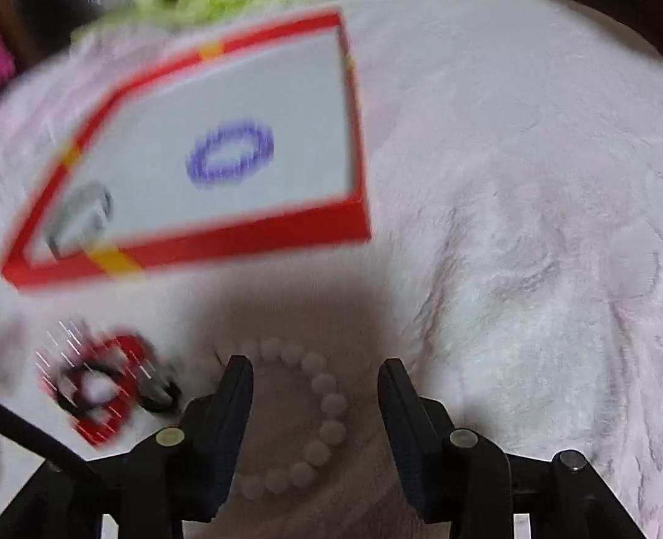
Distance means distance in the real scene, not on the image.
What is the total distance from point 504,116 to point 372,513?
9.17 inches

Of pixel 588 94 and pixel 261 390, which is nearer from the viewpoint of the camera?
pixel 261 390

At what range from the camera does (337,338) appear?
151 millimetres

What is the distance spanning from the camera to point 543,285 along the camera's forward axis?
0.477 feet

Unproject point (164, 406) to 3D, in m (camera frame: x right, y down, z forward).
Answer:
(-0.071, 0.059, 0.143)

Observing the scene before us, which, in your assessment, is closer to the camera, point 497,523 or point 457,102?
point 497,523

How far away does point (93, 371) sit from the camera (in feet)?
0.542

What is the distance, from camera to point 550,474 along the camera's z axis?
68 mm

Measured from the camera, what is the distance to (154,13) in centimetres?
52.3

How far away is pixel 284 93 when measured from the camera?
266mm

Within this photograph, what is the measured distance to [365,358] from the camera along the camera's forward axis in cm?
14.4

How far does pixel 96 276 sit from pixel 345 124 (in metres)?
0.181

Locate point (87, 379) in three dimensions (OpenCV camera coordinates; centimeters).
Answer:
(-12.8, 5.8, 16.4)

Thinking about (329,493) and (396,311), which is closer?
(329,493)

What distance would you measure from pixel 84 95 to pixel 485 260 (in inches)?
23.20

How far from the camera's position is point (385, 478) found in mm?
115

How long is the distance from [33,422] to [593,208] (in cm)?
33.3

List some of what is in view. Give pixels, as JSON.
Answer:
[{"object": "white bead bracelet", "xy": [325, 412]}]
